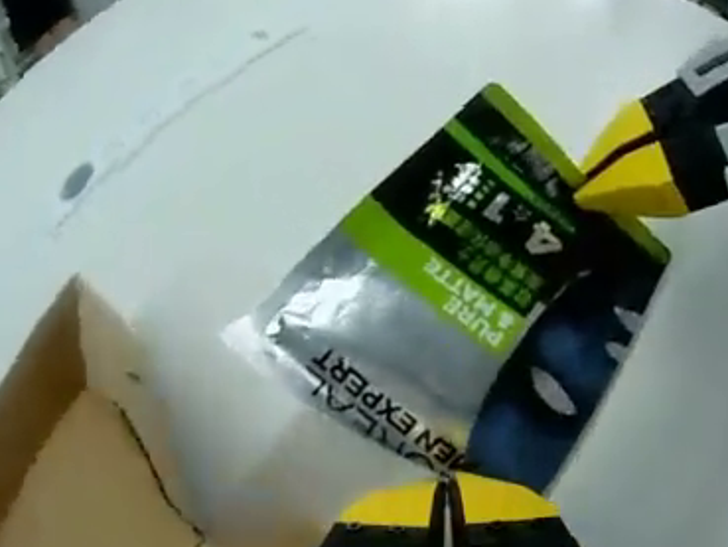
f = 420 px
I'd like the distance from the camera to pixel (486, 522). A rough figure will do. Don't use digits.
Seven centimetres.
When you look at this picture and think about how far things are from the camera, which would you say is nearer, pixel (515, 62) or pixel (407, 340)?
Pixel (407, 340).
Measure the straight-line distance from pixel (515, 62) to pixel (648, 129). A rough figure will do. Don't use digits.
Eighteen centimetres.
